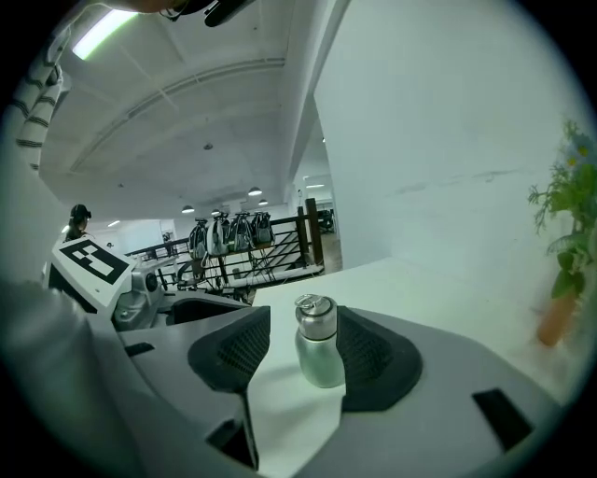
<question>Is a bottle visible? Return a boolean.</question>
<answer>True</answer>
<question>What's the depth of the railing located at [251, 246] in this frame? In inches, please. Just the number.</question>
<answer>62.3</answer>
<question>What's the camera depth reading for pixel [224, 300]? In inches, please. Just the number.</question>
<answer>6.2</answer>
<question>Is pixel [330, 138] less than 55 inches away from where the picture was taken? Return a boolean.</question>
<answer>True</answer>
